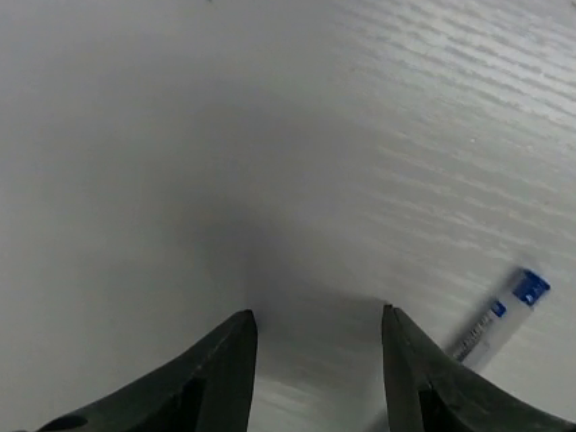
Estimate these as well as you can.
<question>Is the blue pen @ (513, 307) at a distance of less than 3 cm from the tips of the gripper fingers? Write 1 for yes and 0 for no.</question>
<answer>0</answer>
